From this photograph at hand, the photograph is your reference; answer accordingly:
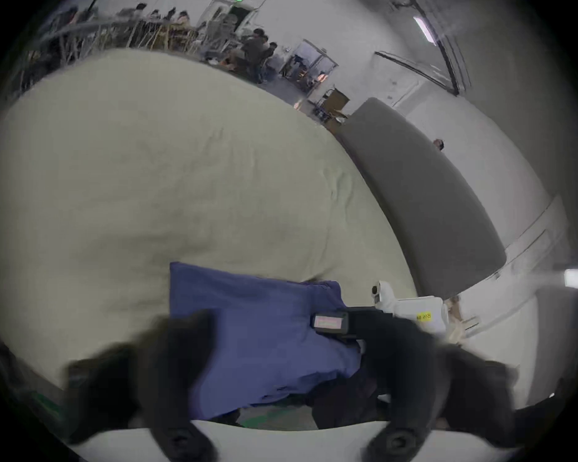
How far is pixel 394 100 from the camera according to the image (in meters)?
5.185

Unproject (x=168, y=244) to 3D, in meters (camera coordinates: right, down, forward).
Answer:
(-0.158, 0.018, 0.196)

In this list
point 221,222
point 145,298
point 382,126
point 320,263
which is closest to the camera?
point 145,298

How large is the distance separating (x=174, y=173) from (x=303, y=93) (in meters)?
8.030

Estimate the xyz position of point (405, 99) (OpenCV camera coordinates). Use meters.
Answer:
(4.781, -5.336, 4.819)

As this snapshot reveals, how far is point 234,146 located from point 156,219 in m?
0.280

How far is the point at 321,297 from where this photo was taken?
0.281 metres

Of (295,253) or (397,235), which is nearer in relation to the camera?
(295,253)

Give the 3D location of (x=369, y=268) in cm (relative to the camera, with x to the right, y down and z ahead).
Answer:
(23.8, 11.1, 48.3)

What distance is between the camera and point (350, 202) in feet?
2.140

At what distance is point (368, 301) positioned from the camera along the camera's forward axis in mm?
402

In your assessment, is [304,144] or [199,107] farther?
[304,144]

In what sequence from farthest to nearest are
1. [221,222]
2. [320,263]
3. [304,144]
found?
[304,144] > [320,263] > [221,222]

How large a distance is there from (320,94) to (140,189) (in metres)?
7.894

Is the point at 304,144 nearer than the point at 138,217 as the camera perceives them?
No

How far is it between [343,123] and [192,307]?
5.246ft

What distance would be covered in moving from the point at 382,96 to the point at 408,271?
28.506 feet

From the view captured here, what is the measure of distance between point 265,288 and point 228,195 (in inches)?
6.89

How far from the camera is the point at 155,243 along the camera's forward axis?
0.185 meters

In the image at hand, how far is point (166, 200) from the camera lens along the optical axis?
0.729 feet

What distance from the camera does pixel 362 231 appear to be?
585 mm

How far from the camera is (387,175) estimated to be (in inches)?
36.66

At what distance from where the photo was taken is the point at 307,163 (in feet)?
1.981
